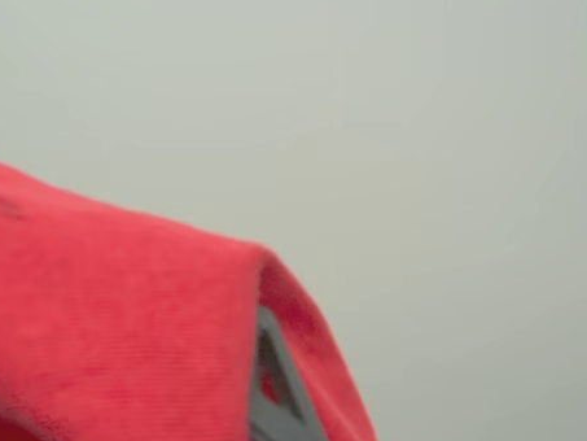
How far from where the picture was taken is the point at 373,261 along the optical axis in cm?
63.6

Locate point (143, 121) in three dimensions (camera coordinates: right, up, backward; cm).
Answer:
(-15.0, 9.8, -63.2)

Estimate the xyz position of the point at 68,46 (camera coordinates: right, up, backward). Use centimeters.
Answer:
(-22.2, 17.1, -62.4)

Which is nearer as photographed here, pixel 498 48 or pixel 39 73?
pixel 498 48

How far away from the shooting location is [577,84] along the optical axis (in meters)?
0.579

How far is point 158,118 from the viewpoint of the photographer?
0.630 metres

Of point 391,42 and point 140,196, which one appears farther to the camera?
point 140,196

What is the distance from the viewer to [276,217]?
0.638 m

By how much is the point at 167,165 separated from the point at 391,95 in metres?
0.225

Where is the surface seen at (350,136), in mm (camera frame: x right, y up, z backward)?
(51, 77, -611)

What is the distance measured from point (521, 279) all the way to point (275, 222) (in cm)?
24.1

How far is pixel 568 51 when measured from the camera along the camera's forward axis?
0.573m

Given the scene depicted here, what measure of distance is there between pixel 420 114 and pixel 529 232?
149 millimetres

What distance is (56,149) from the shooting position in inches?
25.59

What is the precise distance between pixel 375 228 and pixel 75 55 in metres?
0.339

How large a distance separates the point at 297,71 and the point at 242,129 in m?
0.073

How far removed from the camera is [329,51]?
597mm

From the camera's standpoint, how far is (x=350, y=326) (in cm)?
65.3

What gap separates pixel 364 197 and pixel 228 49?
188 millimetres

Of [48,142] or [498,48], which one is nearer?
[498,48]

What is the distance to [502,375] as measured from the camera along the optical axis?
64.7cm
